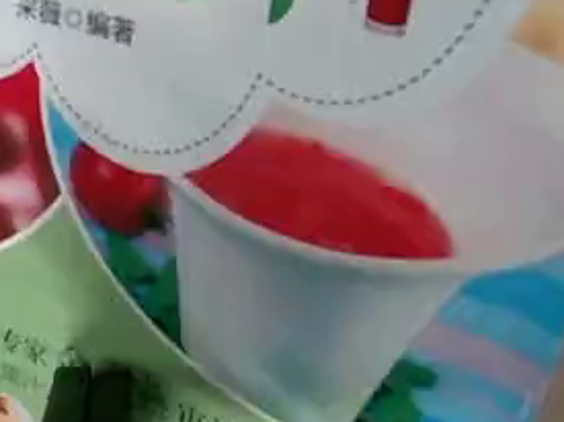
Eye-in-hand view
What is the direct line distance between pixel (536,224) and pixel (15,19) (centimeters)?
My estimate is 8.5cm.

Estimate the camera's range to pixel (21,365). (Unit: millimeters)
That's 154mm.

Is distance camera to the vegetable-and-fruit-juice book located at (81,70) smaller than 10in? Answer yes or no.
Yes

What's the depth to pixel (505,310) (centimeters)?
Its depth is about 12.4cm.

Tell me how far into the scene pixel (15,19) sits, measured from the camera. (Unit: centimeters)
12.5cm or so.

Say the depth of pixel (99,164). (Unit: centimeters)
It's roughly 13.1cm from the lens.

